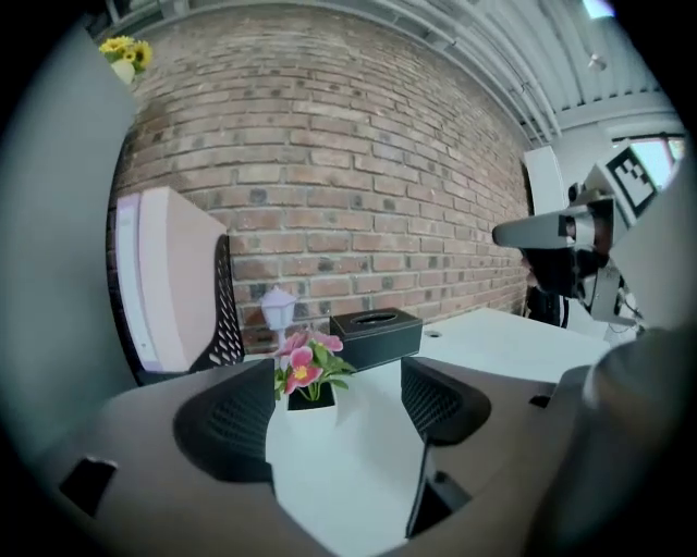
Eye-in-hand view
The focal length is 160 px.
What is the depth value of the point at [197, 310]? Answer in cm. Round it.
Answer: Approx. 18 centimeters
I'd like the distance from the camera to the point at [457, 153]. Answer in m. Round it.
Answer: Approx. 0.55 meters
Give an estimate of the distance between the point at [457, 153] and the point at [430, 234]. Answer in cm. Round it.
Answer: Approx. 46 centimeters
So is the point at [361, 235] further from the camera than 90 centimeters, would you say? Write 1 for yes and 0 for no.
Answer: 0
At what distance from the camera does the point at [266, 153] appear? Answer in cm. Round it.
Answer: Approx. 34 centimeters
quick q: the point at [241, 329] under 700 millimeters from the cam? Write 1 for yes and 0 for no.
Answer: 1
